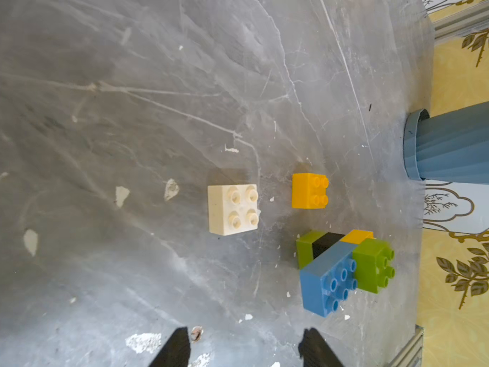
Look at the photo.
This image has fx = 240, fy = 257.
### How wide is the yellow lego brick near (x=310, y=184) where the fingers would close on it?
To grasp the yellow lego brick near (x=310, y=184), the gripper must open about 3.3 centimetres.

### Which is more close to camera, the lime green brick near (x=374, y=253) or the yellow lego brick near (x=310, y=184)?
Of the lime green brick near (x=374, y=253) and the yellow lego brick near (x=310, y=184), the lower depth value goes to the lime green brick.

